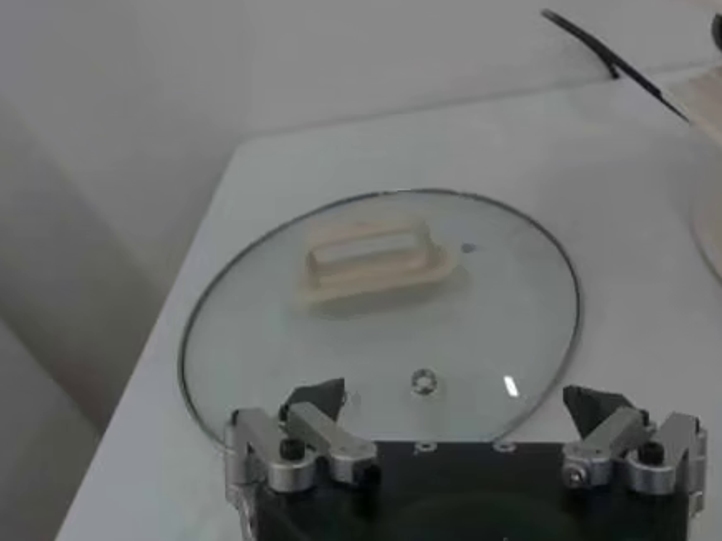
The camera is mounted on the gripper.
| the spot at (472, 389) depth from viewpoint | 312 mm |
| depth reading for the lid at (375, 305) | 384 mm |
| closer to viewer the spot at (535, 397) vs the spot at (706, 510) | the spot at (706, 510) |
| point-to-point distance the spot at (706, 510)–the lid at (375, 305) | 228 mm |
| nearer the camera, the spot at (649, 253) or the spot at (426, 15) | the spot at (649, 253) |
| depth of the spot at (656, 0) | 549 mm |
